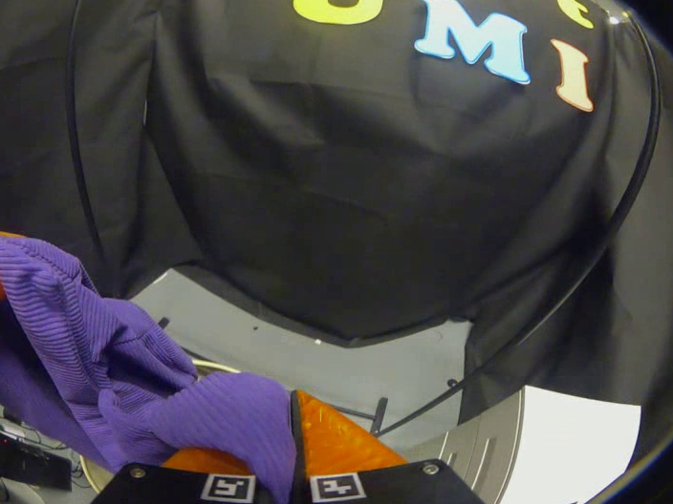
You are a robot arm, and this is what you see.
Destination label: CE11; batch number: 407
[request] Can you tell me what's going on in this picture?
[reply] A gripper with orange fingers is holding a purple ribbed piece of fabric in front of a black cloth backdrop decorated with colourful letters.
[request] How far is the point at <434, 367> to the grey floor at <281, 350>?
[reply] ~59.9 cm
[request] What's the camera depth reading for the grey floor at <281, 350>?
[reply] The camera is 101.0 cm from the grey floor at <281, 350>.
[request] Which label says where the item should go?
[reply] CE11
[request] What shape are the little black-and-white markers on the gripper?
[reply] Square
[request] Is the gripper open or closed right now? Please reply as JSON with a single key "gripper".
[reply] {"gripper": "closed"}
